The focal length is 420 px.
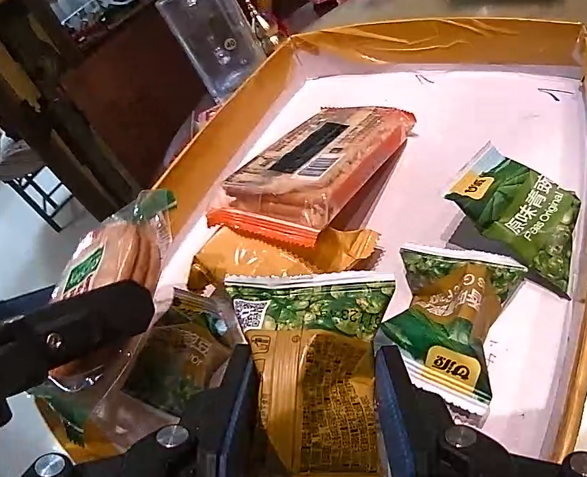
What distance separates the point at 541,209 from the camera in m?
0.147

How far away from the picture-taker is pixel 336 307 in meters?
0.117

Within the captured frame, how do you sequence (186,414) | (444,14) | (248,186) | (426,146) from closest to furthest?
(186,414) < (248,186) < (426,146) < (444,14)

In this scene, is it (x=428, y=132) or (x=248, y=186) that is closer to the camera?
(x=248, y=186)

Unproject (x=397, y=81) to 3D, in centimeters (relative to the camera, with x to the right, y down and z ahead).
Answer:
(7.3, -11.2, 28.0)

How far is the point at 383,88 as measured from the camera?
0.282m

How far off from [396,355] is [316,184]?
3.56 inches

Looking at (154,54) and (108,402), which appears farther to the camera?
(154,54)

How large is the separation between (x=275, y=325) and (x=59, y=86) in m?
1.194

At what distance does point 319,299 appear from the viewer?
0.391ft

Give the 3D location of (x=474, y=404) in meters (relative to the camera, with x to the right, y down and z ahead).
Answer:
(0.058, 0.053, 0.119)

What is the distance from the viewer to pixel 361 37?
0.924 feet

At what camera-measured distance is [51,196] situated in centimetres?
233.8

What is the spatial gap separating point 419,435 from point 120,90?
1222mm

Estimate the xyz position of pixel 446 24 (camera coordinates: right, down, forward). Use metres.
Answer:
(0.101, -0.145, 0.245)

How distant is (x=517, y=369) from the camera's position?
13.4 centimetres

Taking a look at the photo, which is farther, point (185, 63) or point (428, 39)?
point (185, 63)

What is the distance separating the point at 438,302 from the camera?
0.142 meters

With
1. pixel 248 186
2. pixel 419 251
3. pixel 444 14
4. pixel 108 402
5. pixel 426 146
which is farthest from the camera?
pixel 444 14

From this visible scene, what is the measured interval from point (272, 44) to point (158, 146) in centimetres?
80.2

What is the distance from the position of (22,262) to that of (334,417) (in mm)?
2590

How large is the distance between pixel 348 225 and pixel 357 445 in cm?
13.2

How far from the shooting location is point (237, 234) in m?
0.193
